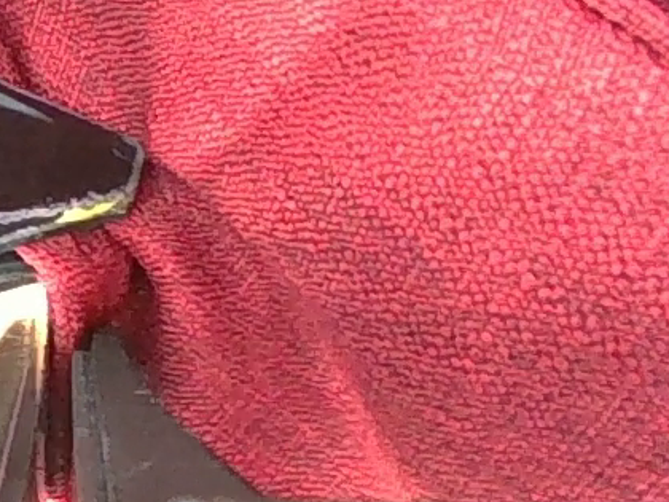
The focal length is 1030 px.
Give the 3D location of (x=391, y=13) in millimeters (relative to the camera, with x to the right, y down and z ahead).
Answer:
(5, -24, 109)

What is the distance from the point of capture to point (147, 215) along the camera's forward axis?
145 millimetres

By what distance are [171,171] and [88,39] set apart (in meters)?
0.022

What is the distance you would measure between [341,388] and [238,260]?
0.070ft

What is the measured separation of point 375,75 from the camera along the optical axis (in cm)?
11.3

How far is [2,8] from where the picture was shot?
14.4cm

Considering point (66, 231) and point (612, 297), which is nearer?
point (612, 297)

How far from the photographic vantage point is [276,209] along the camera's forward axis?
12.9 cm

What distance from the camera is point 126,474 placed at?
8.6 centimetres

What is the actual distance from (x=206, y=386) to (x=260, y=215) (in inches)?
1.32

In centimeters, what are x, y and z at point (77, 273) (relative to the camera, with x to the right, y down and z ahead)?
(-3.5, 0.3, 13.8)

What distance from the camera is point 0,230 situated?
0.124 meters

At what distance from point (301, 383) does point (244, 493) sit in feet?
0.191

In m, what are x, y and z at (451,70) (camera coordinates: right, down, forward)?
(0.011, -0.018, 0.108)

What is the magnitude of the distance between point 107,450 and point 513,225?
0.152ft

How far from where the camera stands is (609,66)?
99 mm

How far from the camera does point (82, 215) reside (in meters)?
0.133

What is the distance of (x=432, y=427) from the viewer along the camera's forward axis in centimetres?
13.1

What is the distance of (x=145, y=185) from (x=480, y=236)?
0.052 meters
